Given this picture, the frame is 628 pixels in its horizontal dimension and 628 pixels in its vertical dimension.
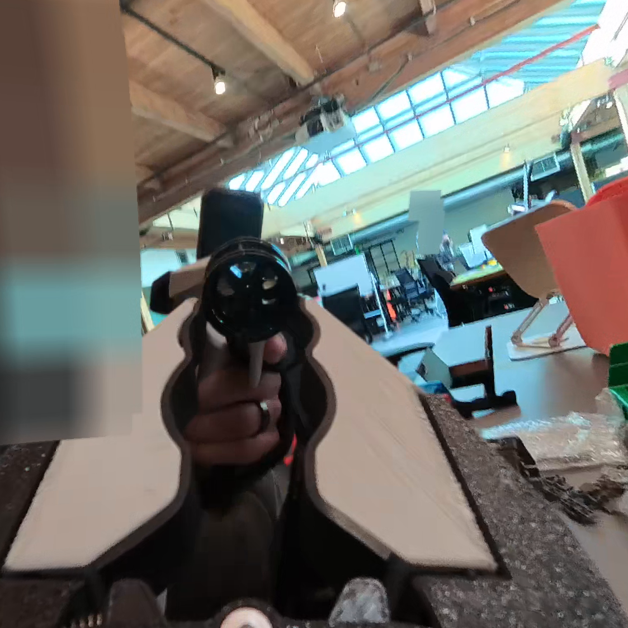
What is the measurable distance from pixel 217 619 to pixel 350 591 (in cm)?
1.8

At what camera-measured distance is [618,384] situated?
60.7 cm

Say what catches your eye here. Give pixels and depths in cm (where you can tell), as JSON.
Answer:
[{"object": "ring", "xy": [264, 418]}, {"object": "black spoked wheel", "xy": [242, 290], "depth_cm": 14.1}]

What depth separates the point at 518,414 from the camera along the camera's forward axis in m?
0.743

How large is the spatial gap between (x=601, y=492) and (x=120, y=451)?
50.6 centimetres

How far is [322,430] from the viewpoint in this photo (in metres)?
0.085

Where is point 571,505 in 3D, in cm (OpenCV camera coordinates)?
(23.8, 18.5, 45.2)

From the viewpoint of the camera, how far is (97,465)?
7.1 cm

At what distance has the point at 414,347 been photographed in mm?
1587

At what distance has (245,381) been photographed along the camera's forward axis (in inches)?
9.70

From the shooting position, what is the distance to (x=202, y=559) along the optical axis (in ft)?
0.900

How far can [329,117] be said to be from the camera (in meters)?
4.876

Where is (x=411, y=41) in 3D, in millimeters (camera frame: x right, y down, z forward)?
(917, -2742, 5039)

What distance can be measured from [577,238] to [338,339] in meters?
0.780
